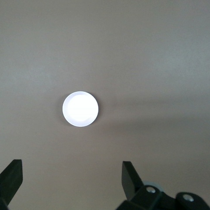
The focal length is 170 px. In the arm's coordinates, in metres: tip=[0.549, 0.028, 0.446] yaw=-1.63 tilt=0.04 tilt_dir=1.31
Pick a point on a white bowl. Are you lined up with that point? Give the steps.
White bowl: pixel (80, 109)
Spot straight below the gripper: (85, 114)
Error right in the picture ≈ -0.017 m
Error up in the picture ≈ 0.019 m
Picture right, in the arm's axes = (cos(yaw), sin(yaw)) = (cos(-1.63), sin(-1.63)) = (-0.059, -0.998)
Picture up, in the arm's axes = (-sin(yaw), cos(yaw)) = (0.998, -0.059)
Move = error right × picture right + error up × picture up = -0.017 × (-0.059, -0.998) + 0.019 × (0.998, -0.059) = (0.020, 0.016) m
Target = tip + move = (0.549, 0.028) + (0.020, 0.016) = (0.569, 0.044) m
Distance to move = √(0.020² + 0.016²) = 0.026 m
Lined up (within 0.02 m)? 0.026 ≥ 0.02, so no
